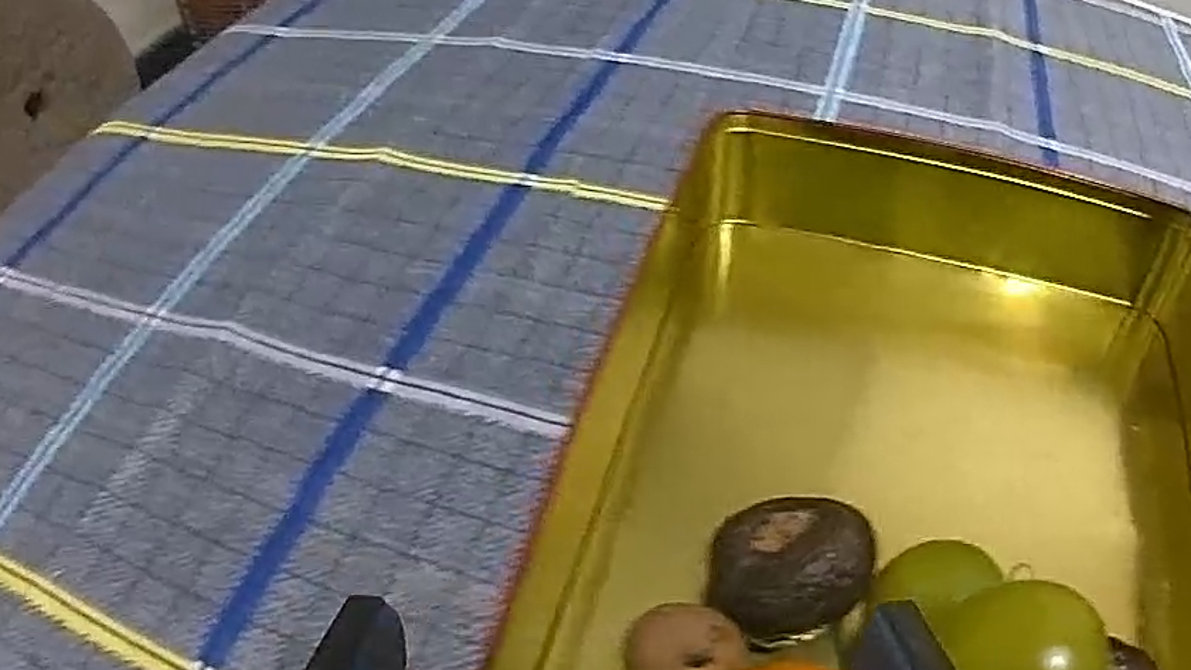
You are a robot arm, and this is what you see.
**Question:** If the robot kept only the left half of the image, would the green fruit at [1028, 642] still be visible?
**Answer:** no

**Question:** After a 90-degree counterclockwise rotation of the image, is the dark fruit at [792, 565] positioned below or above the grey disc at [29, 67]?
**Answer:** above

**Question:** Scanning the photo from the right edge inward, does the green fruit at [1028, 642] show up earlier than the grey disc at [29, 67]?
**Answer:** yes

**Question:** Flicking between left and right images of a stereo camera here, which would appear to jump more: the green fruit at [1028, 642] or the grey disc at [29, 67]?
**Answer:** the green fruit

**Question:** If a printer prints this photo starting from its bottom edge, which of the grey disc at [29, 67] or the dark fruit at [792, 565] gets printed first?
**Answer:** the dark fruit

